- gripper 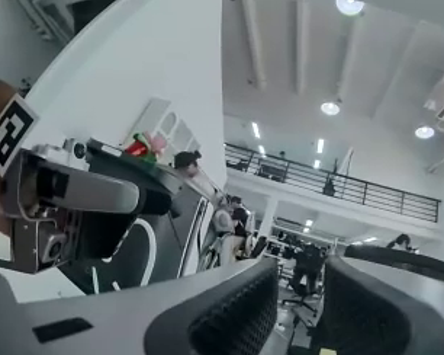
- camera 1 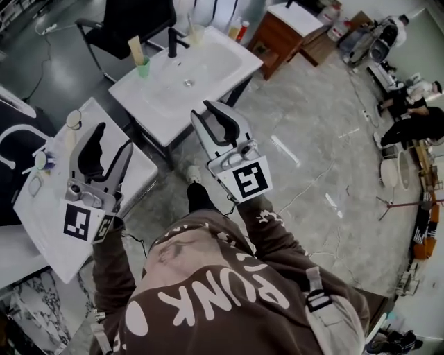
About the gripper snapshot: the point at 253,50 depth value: 527 cm
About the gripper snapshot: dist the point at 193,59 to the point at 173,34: 53 cm
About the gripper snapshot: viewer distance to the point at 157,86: 230 cm
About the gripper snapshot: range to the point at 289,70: 551 cm
